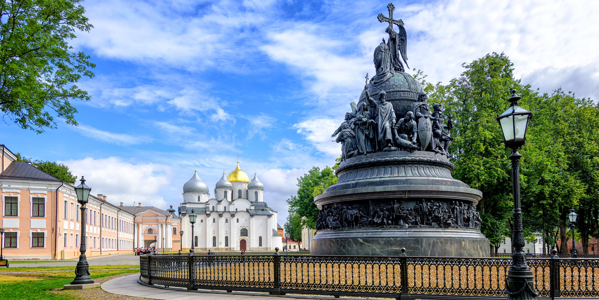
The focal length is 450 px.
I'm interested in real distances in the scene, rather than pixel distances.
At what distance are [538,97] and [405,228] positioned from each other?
23085 mm

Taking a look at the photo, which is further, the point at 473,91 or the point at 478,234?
the point at 473,91

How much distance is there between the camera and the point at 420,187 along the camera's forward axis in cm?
1537

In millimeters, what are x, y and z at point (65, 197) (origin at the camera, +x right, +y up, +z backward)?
(-21938, -4444, -42469)

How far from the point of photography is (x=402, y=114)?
1853cm

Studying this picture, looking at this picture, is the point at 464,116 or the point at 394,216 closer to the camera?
the point at 394,216

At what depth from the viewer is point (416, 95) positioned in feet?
61.7

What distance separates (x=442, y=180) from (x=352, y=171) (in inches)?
135

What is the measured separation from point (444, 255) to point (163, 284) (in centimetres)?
886

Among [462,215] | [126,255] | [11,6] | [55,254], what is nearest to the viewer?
[11,6]

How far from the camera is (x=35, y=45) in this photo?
1411cm

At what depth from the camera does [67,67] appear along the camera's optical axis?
15594 millimetres

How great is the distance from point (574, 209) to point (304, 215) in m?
26.8

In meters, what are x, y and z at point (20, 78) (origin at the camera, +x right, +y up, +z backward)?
(-8.31, 2.13, -13.49)

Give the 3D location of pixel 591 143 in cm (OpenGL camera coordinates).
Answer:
(2108, 50, -3269)

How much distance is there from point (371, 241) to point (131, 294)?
7598 millimetres

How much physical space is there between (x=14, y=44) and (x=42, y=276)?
33.8ft

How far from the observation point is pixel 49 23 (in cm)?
1502

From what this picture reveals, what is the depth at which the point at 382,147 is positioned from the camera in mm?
17375

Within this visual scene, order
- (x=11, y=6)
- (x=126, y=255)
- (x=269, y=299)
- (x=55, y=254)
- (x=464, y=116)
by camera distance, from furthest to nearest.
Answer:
(x=126, y=255)
(x=55, y=254)
(x=464, y=116)
(x=11, y=6)
(x=269, y=299)

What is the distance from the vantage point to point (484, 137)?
27.0 m

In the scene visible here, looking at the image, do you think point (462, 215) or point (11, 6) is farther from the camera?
point (462, 215)

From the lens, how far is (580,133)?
33750 mm
